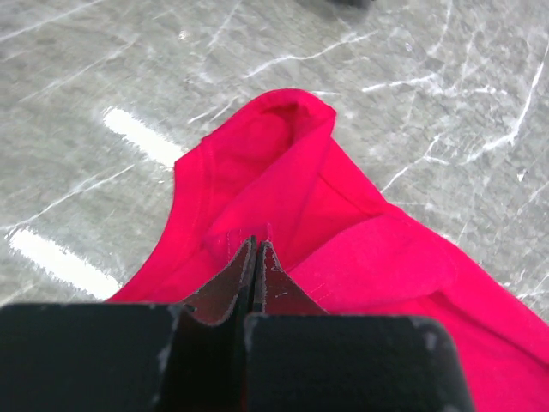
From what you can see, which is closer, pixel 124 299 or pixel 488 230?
pixel 124 299

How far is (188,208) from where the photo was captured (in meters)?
0.24

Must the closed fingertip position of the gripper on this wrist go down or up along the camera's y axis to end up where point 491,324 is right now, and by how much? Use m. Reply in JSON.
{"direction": "down", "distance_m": 0.079}

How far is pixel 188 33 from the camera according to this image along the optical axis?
243mm

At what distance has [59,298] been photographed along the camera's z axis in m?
0.21

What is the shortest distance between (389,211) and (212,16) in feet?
0.68

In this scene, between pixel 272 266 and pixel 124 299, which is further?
pixel 124 299

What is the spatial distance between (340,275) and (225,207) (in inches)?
3.75

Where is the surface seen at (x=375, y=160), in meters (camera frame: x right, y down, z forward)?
(0.088, -0.041, 0.288)

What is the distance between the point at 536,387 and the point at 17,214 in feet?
1.40

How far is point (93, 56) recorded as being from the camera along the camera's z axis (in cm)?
22.4

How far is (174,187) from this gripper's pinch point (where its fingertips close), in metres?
0.11

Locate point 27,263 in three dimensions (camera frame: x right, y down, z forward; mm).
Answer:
(-155, 35, 210)

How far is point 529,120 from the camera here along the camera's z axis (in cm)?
34.6

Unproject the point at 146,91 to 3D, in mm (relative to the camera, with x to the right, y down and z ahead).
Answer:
(-89, -82, 233)

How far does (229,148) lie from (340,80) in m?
0.12

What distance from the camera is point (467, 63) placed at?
0.32m

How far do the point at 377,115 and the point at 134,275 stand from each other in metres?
0.23

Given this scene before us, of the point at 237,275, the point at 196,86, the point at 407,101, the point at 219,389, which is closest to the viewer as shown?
the point at 219,389

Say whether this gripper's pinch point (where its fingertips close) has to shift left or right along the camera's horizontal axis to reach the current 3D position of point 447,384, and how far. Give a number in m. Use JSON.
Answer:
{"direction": "right", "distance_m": 0.021}

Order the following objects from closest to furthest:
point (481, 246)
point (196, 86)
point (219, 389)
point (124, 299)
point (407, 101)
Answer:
point (219, 389) → point (124, 299) → point (196, 86) → point (407, 101) → point (481, 246)

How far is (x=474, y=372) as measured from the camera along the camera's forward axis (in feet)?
0.93

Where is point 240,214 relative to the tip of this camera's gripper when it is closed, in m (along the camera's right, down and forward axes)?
(-0.017, -0.013, 0.090)

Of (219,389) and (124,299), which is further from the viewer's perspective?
(124,299)

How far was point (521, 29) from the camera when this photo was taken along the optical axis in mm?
345

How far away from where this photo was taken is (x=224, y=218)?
237mm

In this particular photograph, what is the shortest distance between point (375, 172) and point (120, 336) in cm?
27.9
